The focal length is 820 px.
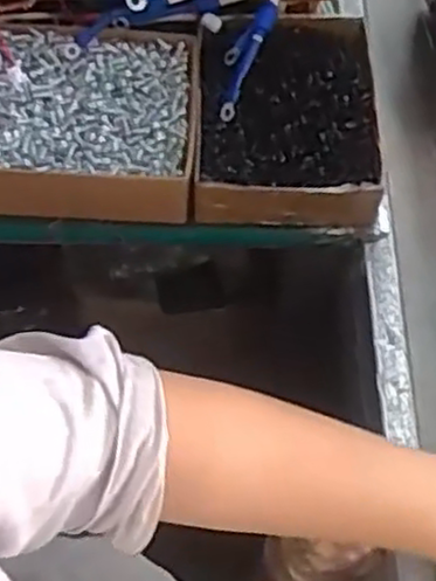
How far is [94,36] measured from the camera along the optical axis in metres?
0.596

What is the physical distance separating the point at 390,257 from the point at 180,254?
1.162 feet

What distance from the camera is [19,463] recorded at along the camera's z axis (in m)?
0.354

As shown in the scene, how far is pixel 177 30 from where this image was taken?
624 mm

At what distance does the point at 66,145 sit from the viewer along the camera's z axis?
0.578m

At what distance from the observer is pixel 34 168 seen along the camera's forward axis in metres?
0.560

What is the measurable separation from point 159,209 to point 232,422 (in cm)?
20.1

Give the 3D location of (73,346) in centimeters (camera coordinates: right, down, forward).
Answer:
(-7.1, 2.7, 40.5)

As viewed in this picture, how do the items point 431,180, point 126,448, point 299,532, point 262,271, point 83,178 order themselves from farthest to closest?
point 262,271 > point 431,180 > point 83,178 > point 299,532 > point 126,448

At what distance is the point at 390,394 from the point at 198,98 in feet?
0.818

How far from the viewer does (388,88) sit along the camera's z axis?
0.675 metres

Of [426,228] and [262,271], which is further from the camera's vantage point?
[262,271]

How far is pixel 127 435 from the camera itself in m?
0.389

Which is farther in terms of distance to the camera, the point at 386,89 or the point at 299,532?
the point at 386,89

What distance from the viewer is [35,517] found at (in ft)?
1.201

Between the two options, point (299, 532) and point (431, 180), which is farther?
point (431, 180)

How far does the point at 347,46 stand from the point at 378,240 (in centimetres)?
15.9

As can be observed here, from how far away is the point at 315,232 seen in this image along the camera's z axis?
58.6 cm

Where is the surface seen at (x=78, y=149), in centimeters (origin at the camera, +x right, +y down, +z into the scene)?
(-9.9, -10.1, 57.7)

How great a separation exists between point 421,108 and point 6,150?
32.0 centimetres

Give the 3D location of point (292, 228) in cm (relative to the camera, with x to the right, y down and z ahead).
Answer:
(5.4, -4.5, 58.5)

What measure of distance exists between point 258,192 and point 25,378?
0.238 meters

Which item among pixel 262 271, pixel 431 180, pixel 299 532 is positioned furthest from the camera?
pixel 262 271
